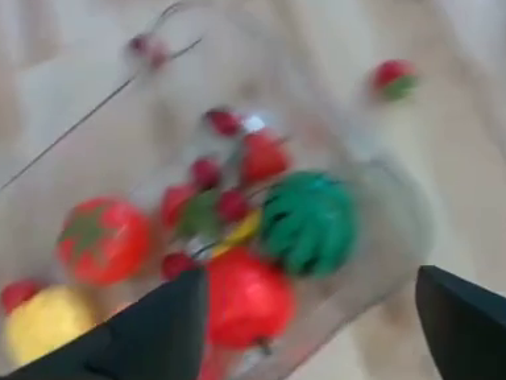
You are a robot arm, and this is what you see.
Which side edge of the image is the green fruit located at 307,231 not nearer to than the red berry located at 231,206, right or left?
Left.
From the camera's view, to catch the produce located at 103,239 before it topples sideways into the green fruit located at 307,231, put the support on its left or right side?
Right.
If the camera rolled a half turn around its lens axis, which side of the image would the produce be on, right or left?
Right.
